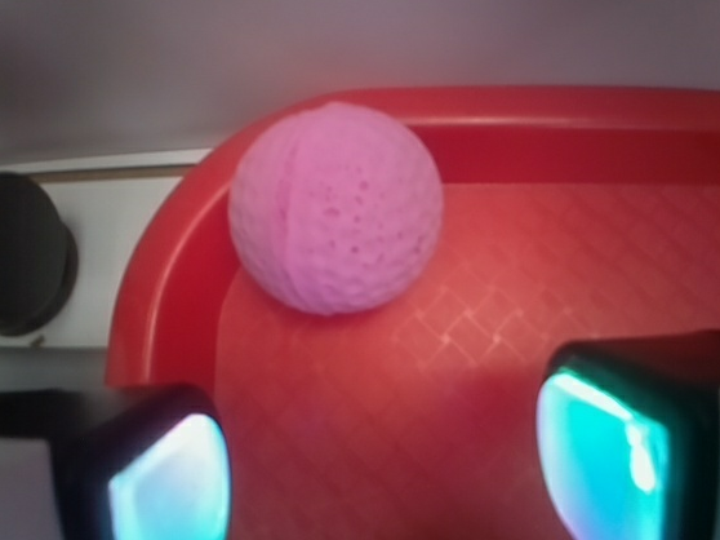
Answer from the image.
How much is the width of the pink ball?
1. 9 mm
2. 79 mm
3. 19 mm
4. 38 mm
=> 4
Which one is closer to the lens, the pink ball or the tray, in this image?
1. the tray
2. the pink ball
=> 2
